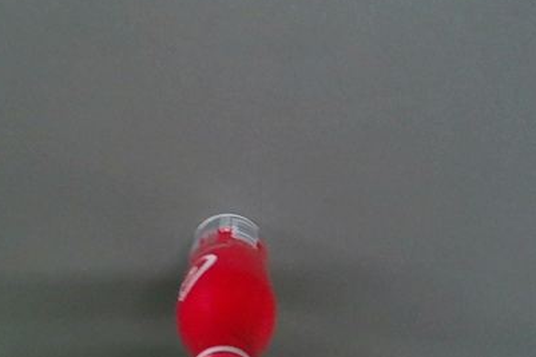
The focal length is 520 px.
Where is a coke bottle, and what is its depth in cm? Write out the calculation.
Pixel: (226, 302)
Endpoints: (178, 323), (274, 323)
Apparent size = 274 - 178 = 96 px
True size ~ 4.7 cm
Depth = focal length * true size / apparent size = 520 * 4.7 / 96 = 25.5 cm
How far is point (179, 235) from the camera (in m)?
0.37
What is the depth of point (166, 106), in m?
0.34
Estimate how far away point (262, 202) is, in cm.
36.0
